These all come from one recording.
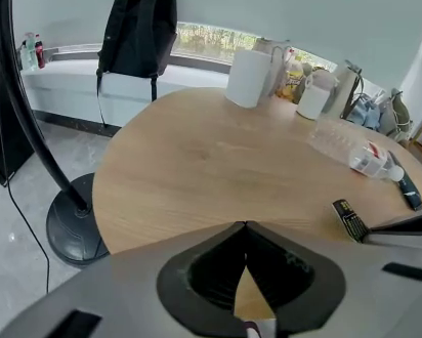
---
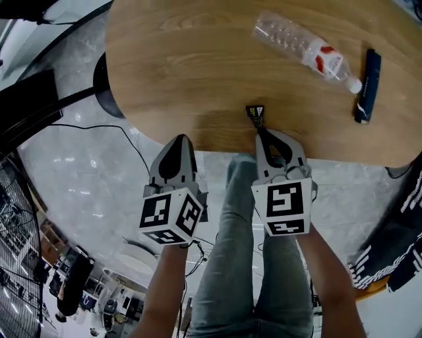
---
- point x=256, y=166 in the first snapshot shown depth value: 213 millimeters
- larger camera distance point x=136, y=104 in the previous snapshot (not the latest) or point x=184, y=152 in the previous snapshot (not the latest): point x=136, y=104 in the previous snapshot (not the latest)
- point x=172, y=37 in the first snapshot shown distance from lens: 515 millimeters
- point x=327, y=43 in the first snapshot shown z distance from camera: 453 millimeters
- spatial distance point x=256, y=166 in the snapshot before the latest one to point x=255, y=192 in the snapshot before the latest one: 45 millimeters
